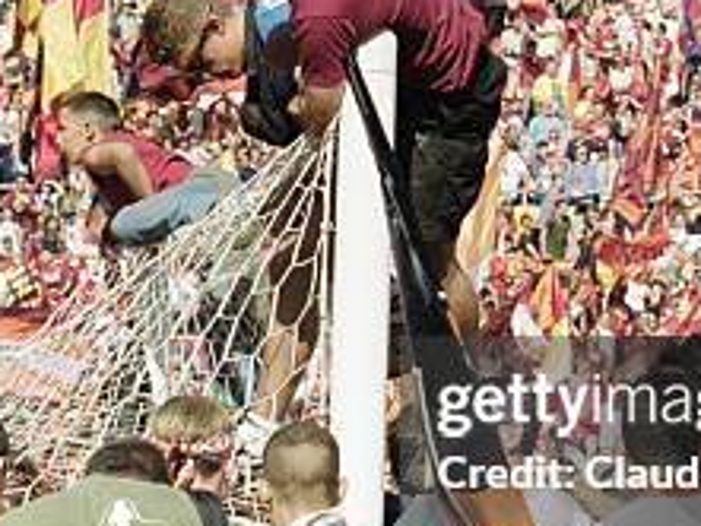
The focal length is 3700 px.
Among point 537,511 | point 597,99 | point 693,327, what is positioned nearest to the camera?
point 537,511

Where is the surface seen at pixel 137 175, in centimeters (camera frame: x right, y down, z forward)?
(-53, -22, 928)

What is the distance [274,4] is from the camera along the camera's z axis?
8.06 metres

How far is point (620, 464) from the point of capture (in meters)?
7.13

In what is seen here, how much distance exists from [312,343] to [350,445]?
612 millimetres

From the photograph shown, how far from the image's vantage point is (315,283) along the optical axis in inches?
304

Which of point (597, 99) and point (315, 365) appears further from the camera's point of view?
point (597, 99)

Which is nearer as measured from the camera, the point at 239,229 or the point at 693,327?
the point at 239,229

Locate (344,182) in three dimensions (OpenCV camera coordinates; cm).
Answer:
(-1, -16, 744)

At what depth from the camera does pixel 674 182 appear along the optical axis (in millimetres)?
20239

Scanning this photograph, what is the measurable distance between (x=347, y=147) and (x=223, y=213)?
54cm

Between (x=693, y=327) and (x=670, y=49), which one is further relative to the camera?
(x=670, y=49)

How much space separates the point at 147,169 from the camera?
9.31 metres

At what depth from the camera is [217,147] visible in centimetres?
2017

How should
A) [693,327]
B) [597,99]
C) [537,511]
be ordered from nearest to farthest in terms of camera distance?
[537,511]
[693,327]
[597,99]

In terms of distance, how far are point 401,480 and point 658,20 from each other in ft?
48.9

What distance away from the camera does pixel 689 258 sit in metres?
19.1

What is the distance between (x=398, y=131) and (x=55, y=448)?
1023 mm

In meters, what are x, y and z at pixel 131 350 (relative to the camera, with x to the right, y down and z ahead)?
(-0.48, 0.19, 8.17)

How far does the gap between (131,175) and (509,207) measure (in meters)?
10.6

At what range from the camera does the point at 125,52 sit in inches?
865

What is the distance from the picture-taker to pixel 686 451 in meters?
7.10

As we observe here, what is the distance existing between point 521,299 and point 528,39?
4.81 meters
